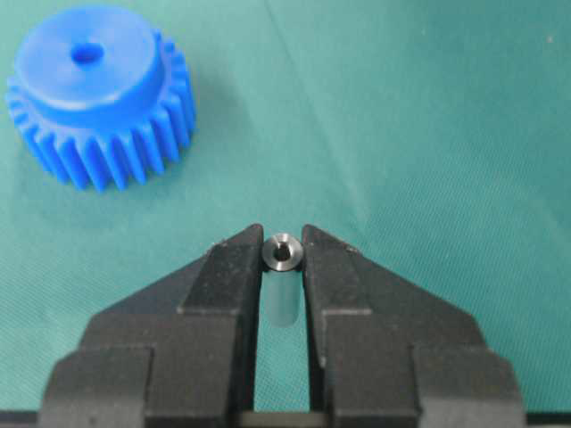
The gear at (101, 92) is how far from the camera? Answer in cm. Format: JSON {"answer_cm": 23.4}
How far apart, point to point, are the gear at (101, 92) and the spot at (492, 334)? Answer in cm. Format: JSON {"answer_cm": 18.3}
What's the distance between the spot at (322, 132) and the spot at (319, 45)? Answer in cm. Format: JSON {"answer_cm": 5.9}
